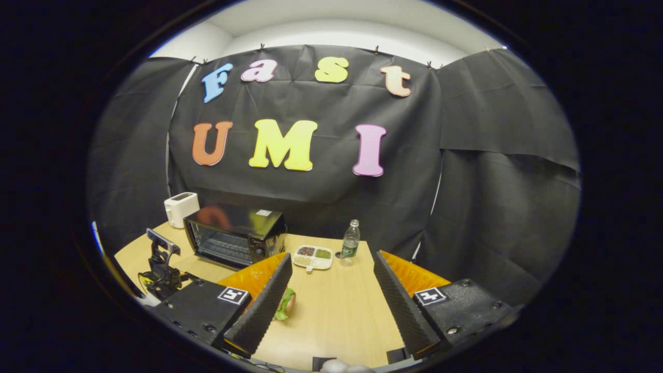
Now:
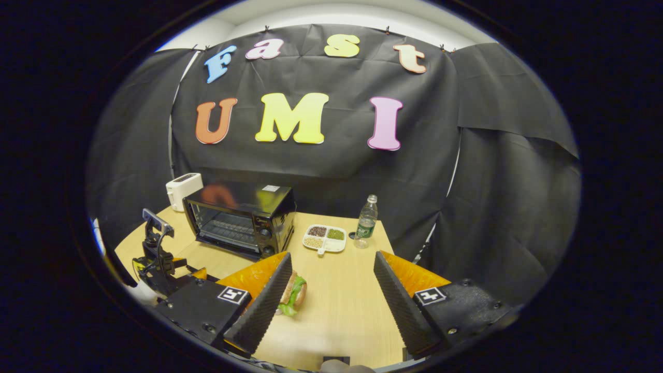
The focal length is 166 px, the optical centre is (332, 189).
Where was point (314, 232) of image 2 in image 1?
[303, 252]
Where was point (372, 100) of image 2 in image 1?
[357, 128]
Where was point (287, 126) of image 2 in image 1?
[278, 153]
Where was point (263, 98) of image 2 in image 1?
[256, 124]
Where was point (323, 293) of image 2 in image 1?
[311, 305]
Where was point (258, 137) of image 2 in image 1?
[251, 162]
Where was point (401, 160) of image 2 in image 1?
[385, 184]
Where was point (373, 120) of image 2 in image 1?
[358, 148]
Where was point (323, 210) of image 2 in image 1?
[312, 232]
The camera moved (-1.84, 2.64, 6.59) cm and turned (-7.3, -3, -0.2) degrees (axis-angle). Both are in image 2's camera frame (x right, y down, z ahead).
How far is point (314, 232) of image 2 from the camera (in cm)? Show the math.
In image 1: (303, 252)
Lens distortion: too large to triangulate
Estimated depth ≈ 61.6 cm
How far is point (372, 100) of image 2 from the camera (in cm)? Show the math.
In image 1: (357, 128)
Lens distortion: too large to triangulate
Estimated depth ≈ 66.3 cm
